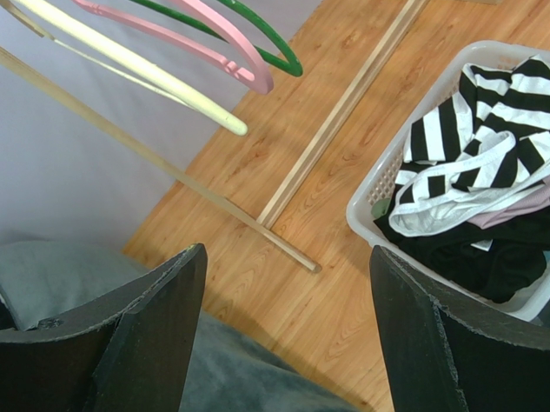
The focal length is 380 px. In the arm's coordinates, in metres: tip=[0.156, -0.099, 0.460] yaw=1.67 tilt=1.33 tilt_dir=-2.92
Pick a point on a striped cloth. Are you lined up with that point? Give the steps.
Striped cloth: pixel (522, 118)
Spot straight below the gripper: (432, 343)
Error right in the image ≈ 0.149 m
Error up in the image ≈ 0.227 m
Image right, in the arm's axes = (cos(yaw), sin(yaw)) = (cos(1.67), sin(1.67)) = (-0.099, 0.995)
Image up, in the arm's axes = (-sin(yaw), cos(yaw)) = (-0.995, -0.099)
Move = error right * image right + error up * image up = 0.149 * (-0.099, 0.995) + 0.227 * (-0.995, -0.099) = (-0.241, 0.126) m
Goal = tip + move = (0.156, -0.099) + (-0.241, 0.126) = (-0.085, 0.027) m
Distance to move = sqrt((-0.241)^2 + 0.126^2) = 0.272 m
Lined up (within 0.02 m)? 0.272 >= 0.02, so no
